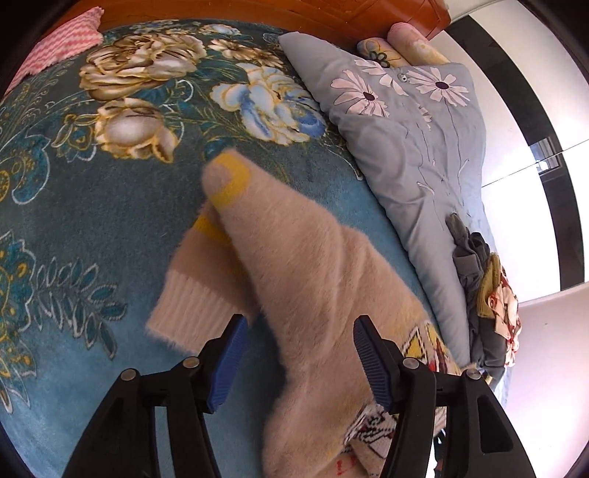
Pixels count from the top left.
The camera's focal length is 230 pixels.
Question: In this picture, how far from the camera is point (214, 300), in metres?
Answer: 0.178 m

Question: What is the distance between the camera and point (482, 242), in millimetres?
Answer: 420 mm

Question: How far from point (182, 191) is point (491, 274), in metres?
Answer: 0.628 m

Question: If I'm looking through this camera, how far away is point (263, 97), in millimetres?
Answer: 278 mm

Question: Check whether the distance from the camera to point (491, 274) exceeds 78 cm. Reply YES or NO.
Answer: NO

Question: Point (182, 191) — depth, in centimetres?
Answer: 18.7 cm

